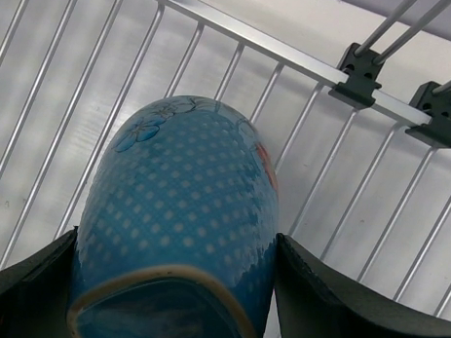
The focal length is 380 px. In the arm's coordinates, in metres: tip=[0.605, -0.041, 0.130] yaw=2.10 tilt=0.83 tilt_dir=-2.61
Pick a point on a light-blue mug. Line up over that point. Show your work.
Light-blue mug: at (178, 234)
Going straight down, the gripper lands at: (182, 241)
Offset right in the image ~ 0.002 m
Offset up in the image ~ 0.011 m
Image right, in the arm's axes = (cos(yaw), sin(yaw)) = (cos(2.10), sin(2.10)) = (-0.505, 0.863)
Image up, in the arm's axes = (-sin(yaw), cos(yaw)) = (-0.863, -0.505)
Move = offset right * image right + offset up * image up = 0.002 * (-0.505, 0.863) + 0.011 * (-0.863, -0.505) = (-0.011, -0.004) m
Target = tip + move = (0.605, -0.041) + (-0.011, -0.004) = (0.594, -0.045) m
Length of the move = sqrt((-0.011)**2 + (-0.004)**2) = 0.012 m
Lined up before moving (within 0.02 m)? 0.012 < 0.02, so yes
